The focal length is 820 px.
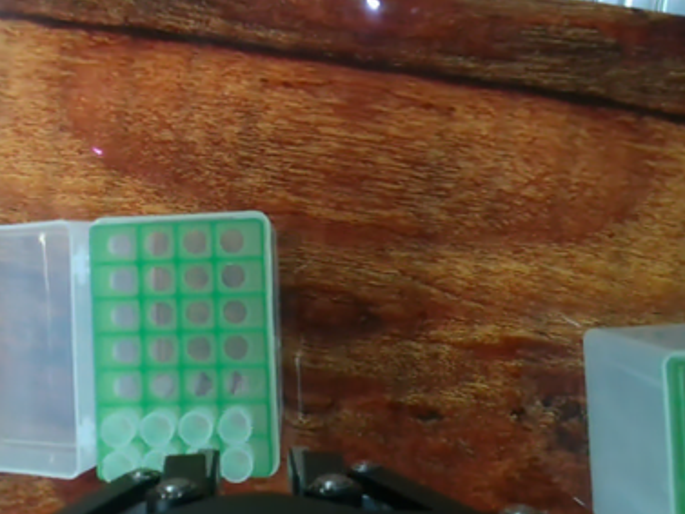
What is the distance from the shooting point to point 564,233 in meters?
0.529

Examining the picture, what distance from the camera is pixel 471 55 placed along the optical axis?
1.711 feet

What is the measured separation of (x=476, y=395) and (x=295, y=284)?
0.438ft

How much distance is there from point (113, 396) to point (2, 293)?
125 millimetres

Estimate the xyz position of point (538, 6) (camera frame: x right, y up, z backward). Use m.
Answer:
(0.122, 0.157, -0.523)

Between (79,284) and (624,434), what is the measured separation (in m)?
0.302

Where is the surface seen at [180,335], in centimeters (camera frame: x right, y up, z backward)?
(-7.6, -3.7, -38.1)

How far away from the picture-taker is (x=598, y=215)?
1.737ft

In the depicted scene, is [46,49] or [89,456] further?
[46,49]

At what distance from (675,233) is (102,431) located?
0.366 metres

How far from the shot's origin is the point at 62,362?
0.470 m

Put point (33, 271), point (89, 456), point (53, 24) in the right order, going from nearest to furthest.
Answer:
point (89, 456) → point (33, 271) → point (53, 24)

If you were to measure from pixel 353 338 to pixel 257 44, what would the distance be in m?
0.196

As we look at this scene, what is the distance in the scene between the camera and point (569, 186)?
0.528 metres

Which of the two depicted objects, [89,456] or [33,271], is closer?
[89,456]

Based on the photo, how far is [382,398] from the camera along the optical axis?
52.5 cm

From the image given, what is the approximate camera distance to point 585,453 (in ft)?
1.752

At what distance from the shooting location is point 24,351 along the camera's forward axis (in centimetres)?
46.2

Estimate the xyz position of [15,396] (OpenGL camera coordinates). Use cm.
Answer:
(-18.6, -8.0, -45.7)

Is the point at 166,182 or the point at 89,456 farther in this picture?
the point at 166,182

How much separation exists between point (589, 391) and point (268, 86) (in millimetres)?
274

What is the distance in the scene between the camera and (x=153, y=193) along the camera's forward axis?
1.681 feet

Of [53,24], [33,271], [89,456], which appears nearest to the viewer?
[89,456]
